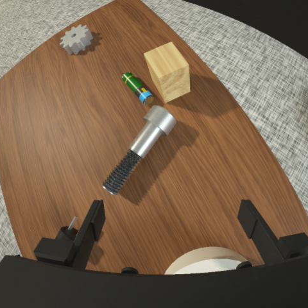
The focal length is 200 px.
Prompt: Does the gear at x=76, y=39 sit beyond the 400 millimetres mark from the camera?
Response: no

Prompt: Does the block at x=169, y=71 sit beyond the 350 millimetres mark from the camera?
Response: no

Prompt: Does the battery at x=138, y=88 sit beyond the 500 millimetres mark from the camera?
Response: no

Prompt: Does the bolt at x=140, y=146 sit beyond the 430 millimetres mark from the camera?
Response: no

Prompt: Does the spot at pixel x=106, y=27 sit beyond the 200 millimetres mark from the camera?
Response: yes

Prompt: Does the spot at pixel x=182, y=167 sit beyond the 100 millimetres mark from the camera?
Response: yes

